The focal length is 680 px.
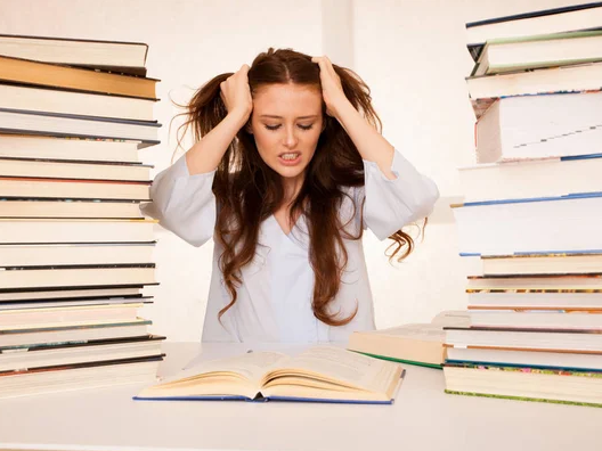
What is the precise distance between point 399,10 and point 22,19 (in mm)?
2355

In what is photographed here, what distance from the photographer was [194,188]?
60.5 inches

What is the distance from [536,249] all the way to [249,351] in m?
0.57

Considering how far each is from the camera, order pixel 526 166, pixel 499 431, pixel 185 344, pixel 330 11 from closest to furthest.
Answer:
pixel 499 431, pixel 526 166, pixel 185 344, pixel 330 11

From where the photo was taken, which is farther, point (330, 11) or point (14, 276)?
point (330, 11)

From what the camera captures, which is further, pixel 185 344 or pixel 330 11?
pixel 330 11

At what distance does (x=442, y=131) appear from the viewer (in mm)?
3999

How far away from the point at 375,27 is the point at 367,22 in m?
0.06

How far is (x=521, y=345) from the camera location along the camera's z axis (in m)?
0.83

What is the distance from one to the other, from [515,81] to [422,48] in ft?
11.0

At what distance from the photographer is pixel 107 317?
3.21 feet

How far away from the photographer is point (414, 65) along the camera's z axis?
13.2 feet

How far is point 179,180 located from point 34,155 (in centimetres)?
58

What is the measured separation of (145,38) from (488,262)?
3.78 m

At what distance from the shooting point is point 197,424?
0.74m

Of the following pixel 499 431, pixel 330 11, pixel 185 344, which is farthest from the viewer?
pixel 330 11

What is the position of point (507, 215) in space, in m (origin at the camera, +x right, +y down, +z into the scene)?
(0.25, -0.01, 0.83)

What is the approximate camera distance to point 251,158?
6.58 ft

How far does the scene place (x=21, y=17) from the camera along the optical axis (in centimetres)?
427

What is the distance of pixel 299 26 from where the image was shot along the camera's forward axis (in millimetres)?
4094

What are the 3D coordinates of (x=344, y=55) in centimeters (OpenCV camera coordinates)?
(26, -102, 404)

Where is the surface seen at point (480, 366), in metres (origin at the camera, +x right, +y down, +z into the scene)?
(0.23, 0.18, 0.86)

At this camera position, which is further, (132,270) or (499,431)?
(132,270)
